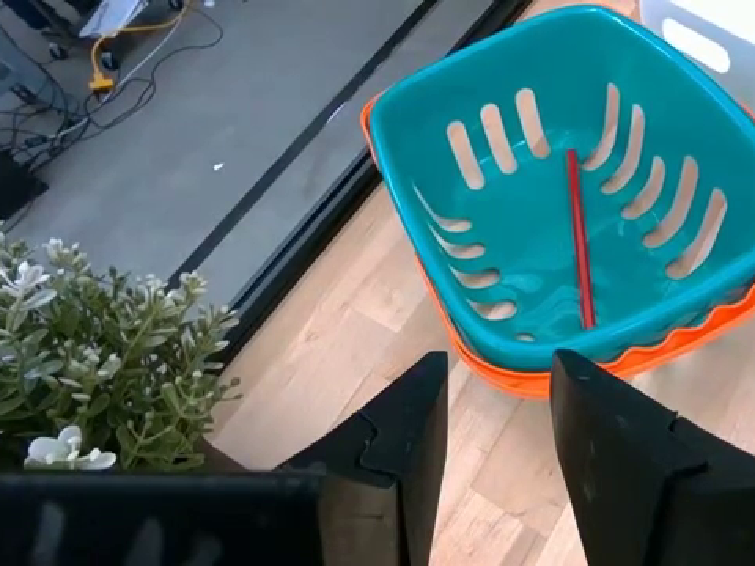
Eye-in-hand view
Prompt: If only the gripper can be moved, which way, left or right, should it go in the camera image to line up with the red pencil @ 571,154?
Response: right

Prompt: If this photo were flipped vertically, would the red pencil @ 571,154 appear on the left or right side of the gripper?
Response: right

